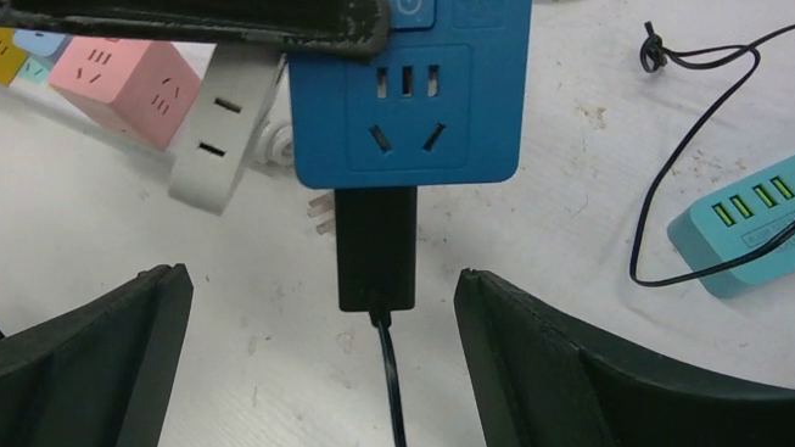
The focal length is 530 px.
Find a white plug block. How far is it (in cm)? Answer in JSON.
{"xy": [244, 68], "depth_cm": 13.2}
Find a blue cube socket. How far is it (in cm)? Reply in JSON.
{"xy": [406, 117], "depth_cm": 13.2}
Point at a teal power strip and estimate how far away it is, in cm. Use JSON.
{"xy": [732, 221], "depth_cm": 26.2}
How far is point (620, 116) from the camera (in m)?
0.324
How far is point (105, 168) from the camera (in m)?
0.405
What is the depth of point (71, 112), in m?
0.397
